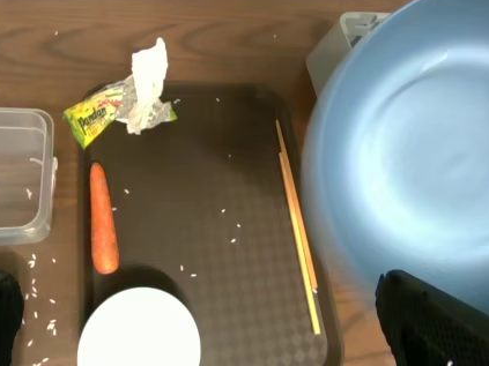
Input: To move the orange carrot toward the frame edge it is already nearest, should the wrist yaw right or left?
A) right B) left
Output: A
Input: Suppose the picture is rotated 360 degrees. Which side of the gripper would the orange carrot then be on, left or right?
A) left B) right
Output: A
